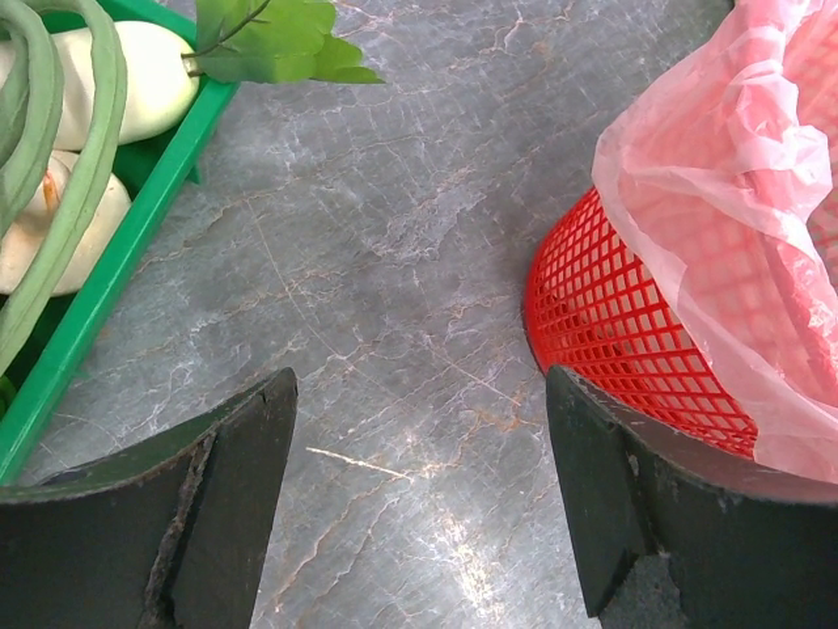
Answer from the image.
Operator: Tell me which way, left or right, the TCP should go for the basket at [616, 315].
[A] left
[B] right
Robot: B
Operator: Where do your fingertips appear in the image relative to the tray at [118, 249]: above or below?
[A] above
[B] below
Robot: B
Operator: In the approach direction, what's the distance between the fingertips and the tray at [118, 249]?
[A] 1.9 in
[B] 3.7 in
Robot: B
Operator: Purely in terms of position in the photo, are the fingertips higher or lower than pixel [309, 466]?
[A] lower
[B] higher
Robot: B
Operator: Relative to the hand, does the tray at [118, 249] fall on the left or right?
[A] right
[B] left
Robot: B
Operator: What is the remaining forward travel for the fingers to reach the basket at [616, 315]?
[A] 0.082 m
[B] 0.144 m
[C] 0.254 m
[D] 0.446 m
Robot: A
